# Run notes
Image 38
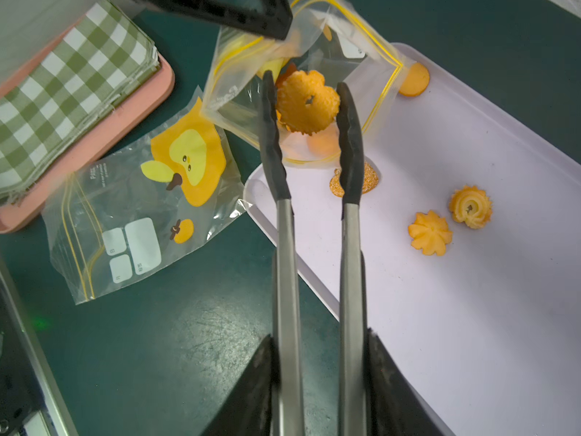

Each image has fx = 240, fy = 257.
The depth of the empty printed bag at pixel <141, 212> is 333 mm.
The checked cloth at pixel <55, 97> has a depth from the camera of 399 mm.
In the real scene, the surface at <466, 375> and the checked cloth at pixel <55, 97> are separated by 616 mm, point to point.
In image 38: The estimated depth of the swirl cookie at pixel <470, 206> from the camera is 237 mm.
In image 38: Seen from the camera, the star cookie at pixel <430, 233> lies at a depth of 235 mm.
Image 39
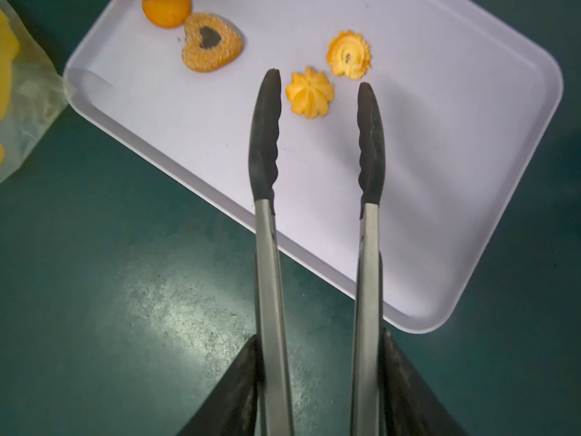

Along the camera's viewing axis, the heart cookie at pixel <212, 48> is 235 mm out.
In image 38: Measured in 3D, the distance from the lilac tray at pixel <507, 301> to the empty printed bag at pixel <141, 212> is 421 mm.
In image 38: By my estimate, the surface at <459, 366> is 214 mm from the camera.
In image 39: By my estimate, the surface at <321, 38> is 233 mm from the camera.
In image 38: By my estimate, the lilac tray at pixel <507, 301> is 214 mm from the camera.
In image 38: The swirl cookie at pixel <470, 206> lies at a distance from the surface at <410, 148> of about 88 mm.
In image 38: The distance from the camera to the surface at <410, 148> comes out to 269 mm.
